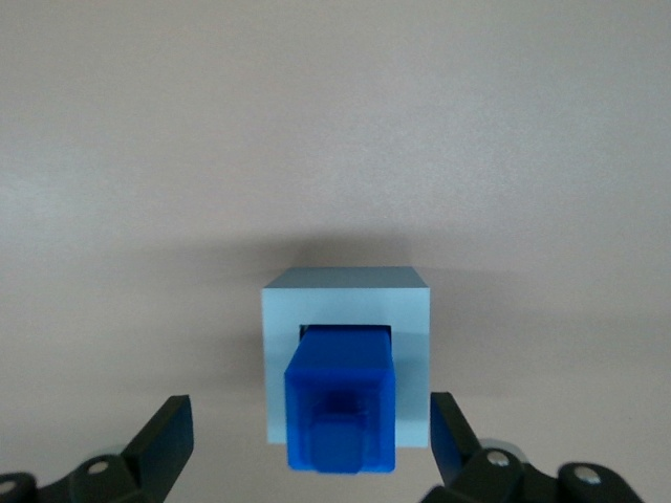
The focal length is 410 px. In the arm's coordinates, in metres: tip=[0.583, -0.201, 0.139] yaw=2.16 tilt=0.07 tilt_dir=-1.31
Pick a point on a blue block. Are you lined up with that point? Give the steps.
Blue block: pixel (339, 376)
Going straight down, the gripper lands at: (318, 380)
Gap right in the picture: about 0.008 m
Gap up in the picture: about 0.002 m
Picture right, in the arm's axes = (cos(yaw), sin(yaw)) = (cos(2.16), sin(2.16)) = (-0.556, 0.831)
Picture up, in the arm's axes = (-sin(yaw), cos(yaw)) = (-0.831, -0.556)
Move = gap right * picture right + gap up * picture up = 0.008 * (-0.556, 0.831) + 0.002 * (-0.831, -0.556) = (-0.006, 0.006) m
Goal = tip + move = (0.583, -0.201) + (-0.006, 0.006) = (0.577, -0.195) m
Distance to move = sqrt((-0.006)^2 + 0.006^2) = 0.008 m
Lined up (within 0.02 m)? 0.008 < 0.02, so yes
